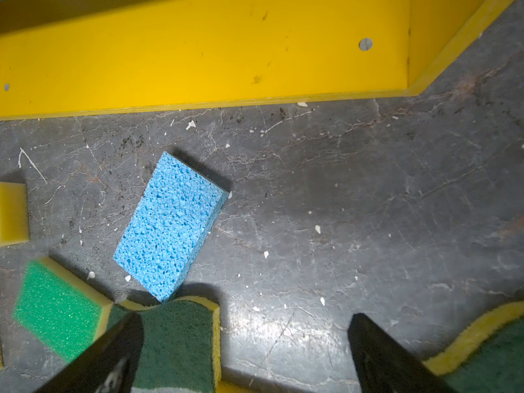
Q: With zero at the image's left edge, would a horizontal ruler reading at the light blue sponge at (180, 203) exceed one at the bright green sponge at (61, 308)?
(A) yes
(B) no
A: (A) yes
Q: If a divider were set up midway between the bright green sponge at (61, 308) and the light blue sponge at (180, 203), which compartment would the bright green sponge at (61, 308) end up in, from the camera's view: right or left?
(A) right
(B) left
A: (B) left
